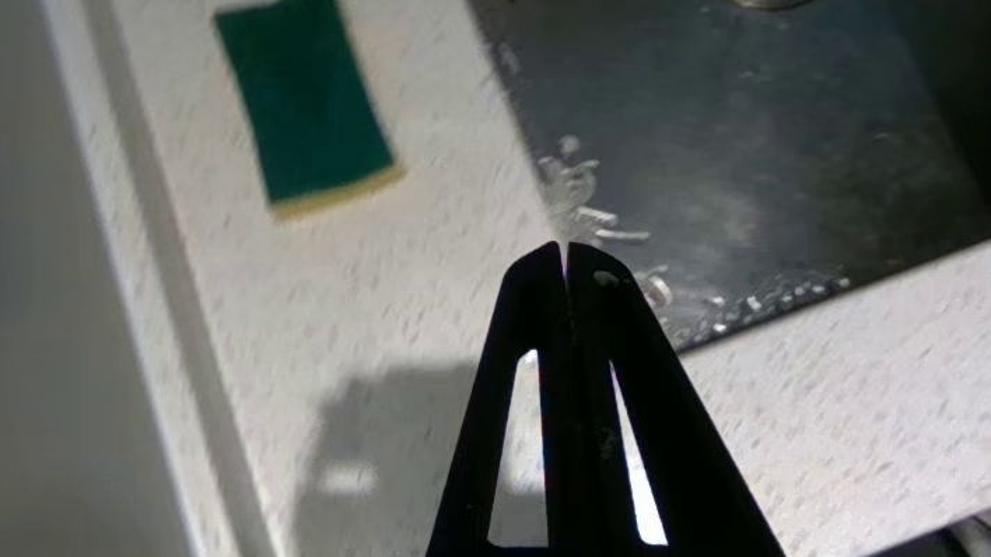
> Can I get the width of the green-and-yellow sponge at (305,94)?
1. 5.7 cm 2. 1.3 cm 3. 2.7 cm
1
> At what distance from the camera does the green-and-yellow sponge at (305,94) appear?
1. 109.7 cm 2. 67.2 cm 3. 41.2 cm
3
